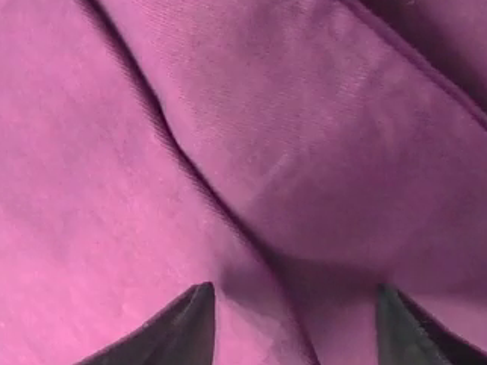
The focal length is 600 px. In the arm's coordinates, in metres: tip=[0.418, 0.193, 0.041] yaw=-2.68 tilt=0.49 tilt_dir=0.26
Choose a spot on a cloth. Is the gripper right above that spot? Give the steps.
Cloth: at (111, 77)
Where the gripper would land: (301, 281)
Gap right in the image ≈ -0.056 m
Gap up in the image ≈ 0.039 m
Image right, in the arm's axes = (cos(yaw), sin(yaw)) = (cos(-2.68), sin(-2.68)) = (-0.895, -0.445)
Image up, in the arm's axes = (-sin(yaw), cos(yaw)) = (0.445, -0.895)
Move = gap right · image right + gap up · image up = -0.056 · (-0.895, -0.445) + 0.039 · (0.445, -0.895) = (0.067, -0.010) m
New position = tip + move = (0.418, 0.193) + (0.067, -0.010) = (0.485, 0.183) m
Length of the move = √(0.067² + (-0.010)²) = 0.068 m
Lined up (within 0.02 m)? 0.068 ≥ 0.02, so no
